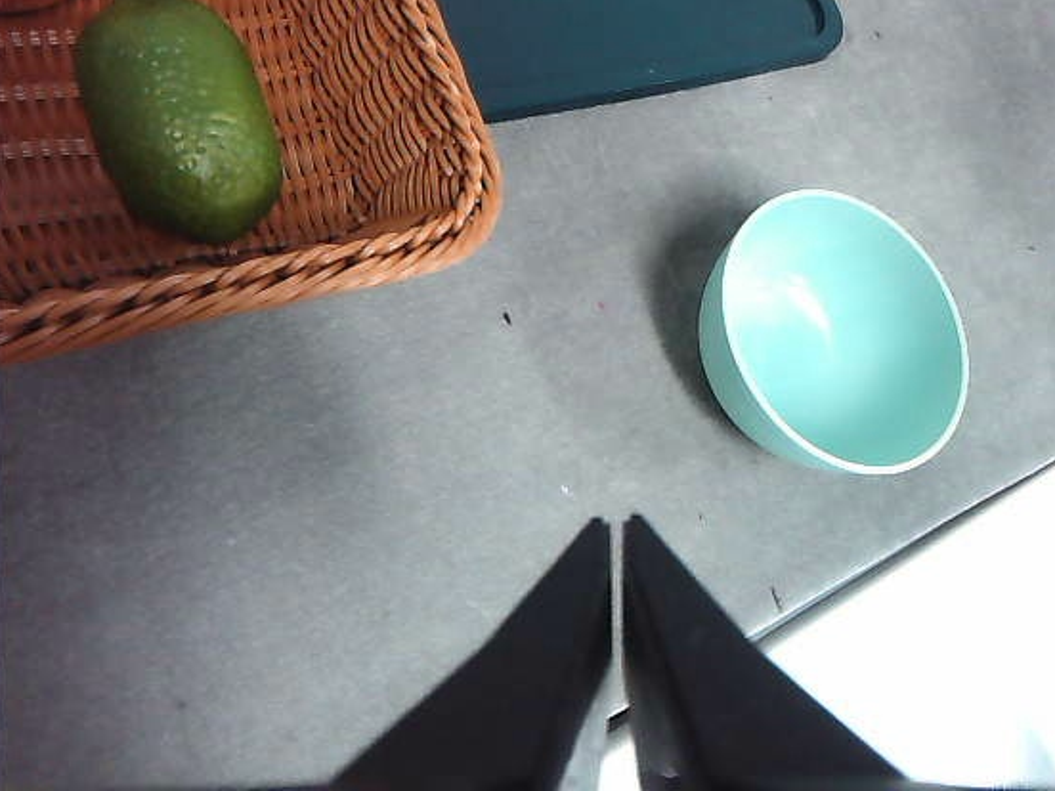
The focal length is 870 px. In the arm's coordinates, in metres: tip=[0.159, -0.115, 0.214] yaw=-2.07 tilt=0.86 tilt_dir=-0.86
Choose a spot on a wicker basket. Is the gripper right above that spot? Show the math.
Wicker basket: pixel (404, 104)
Where the gripper would land: (395, 653)
Gap right in the picture ≈ -0.024 m
Gap up in the picture ≈ 0.179 m
Picture right, in the arm's axes = (cos(yaw), sin(yaw)) = (cos(-2.07), sin(-2.07)) = (-0.479, -0.878)
Picture up, in the arm's axes = (-sin(yaw), cos(yaw)) = (0.878, -0.479)
Move = gap right · picture right + gap up · picture up = -0.024 · (-0.479, -0.878) + 0.179 · (0.878, -0.479) = (0.169, -0.065) m
Target = tip + move = (0.159, -0.115) + (0.169, -0.065) = (0.328, -0.180) m
Length of the move = √(0.169² + (-0.065)²) = 0.181 m
Lined up (within 0.02 m)? 0.181 ≥ 0.02, so no
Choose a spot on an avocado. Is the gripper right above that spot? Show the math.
Avocado: pixel (176, 111)
Where the gripper would land: (395, 653)
Gap right in the picture ≈ -0.090 m
Gap up in the picture ≈ 0.141 m
Picture right, in the arm's axes = (cos(yaw), sin(yaw)) = (cos(-2.07), sin(-2.07)) = (-0.479, -0.878)
Picture up, in the arm's axes = (-sin(yaw), cos(yaw)) = (0.878, -0.479)
Move = gap right · picture right + gap up · picture up = -0.090 · (-0.479, -0.878) + 0.141 · (0.878, -0.479) = (0.167, 0.011) m
Target = tip + move = (0.159, -0.115) + (0.167, 0.011) = (0.326, -0.104) m
Length of the move = √(0.167² + 0.011²) = 0.167 m
Lined up (within 0.02 m)? 0.167 ≥ 0.02, so no
